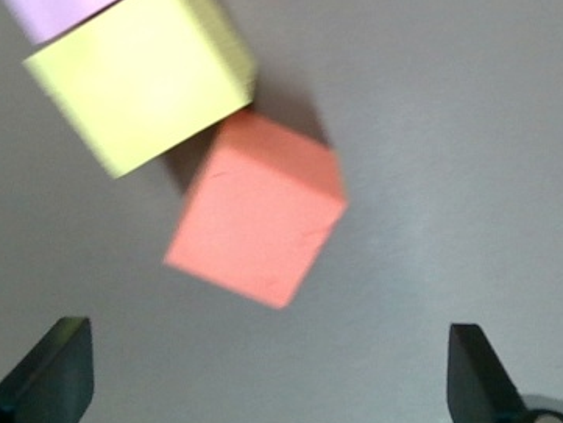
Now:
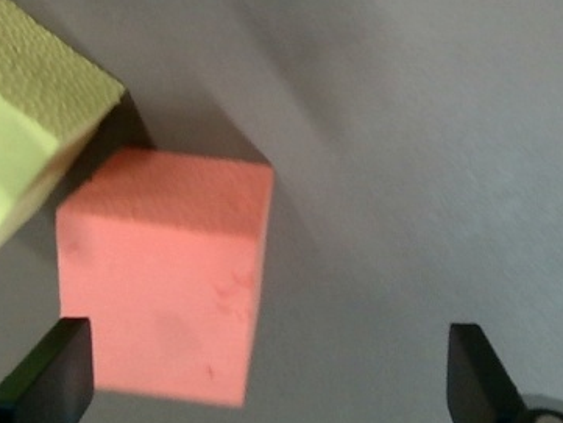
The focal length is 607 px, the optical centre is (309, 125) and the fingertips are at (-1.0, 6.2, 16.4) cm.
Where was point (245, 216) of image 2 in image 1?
[336, 186]
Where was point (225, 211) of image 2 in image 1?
[323, 178]
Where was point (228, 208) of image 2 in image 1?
[325, 176]
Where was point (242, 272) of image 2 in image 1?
[325, 222]
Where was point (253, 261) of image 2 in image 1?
[335, 217]
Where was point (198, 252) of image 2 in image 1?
[302, 201]
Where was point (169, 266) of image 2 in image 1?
[279, 204]
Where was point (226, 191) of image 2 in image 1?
[315, 162]
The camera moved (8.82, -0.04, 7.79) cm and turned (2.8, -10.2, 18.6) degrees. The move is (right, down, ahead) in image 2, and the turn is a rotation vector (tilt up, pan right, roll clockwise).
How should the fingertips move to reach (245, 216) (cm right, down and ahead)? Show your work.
Match in image 1: (336, 186)
Lens distortion: small
Corrected for the turn = (336, 186) rotated by (-2.8, 10.2, -18.6) degrees = (469, 188)
Parallax in x = 469 − 245 = 224 px
Pixels from centre = 469 − 309 = 160 px
Depth = (focal length × move right − pixels from centre × move ahead) / parallax = (607 × 8.82 − 160 × 7.79) / 224 = (5353.74 − 1246.4) / 224 = 4107.34 / 224 = 18.3 cm
Right of the camera = (x − centre x) × depth / focal length = (245 − 309) × 18.3 / 607 = -1.9 cm
Down from the camera = (y − centre y) × depth / focal length = (216 − 125) × 18.3 / 607 = 2.7 cm
Offset = (right, down, depth) − fingertips = (-1.9, 2.7, 18.3) − (-1.0, 6.2, 16.4) = (-0.9, -3.5, 1.9) cm
Would closing now pinch that exact spot? no
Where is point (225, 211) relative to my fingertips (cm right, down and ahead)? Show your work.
Match in image 1: (323, 178)
Lens distortion: small
Corrected for the turn = (323, 178) rotated by (-2.8, 10.2, -18.6) degrees = (453, 184)
Parallax in x = 453 − 225 = 228 px
Pixels from centre = 453 − 309 = 144 px
Depth = (focal length × move right − pixels from centre × move ahead) / parallax = (607 × 8.82 − 144 × 7.79) / 228 = (5353.74 − 1121.76) / 228 = 4231.98 / 228 = 18.6 cm
Right of the camera = (x − centre x) × depth / focal length = (225 − 309) × 18.6 / 607 = -2.6 cm
Down from the camera = (y − centre y) × depth / focal length = (211 − 125) × 18.6 / 607 = 2.6 cm
Offset = (right, down, depth) − fingertips = (-2.6, 2.6, 18.6) − (-1.0, 6.2, 16.4) = (-1.6, -3.6, 2.2) cm
Would closing now pinch that exact spot? no
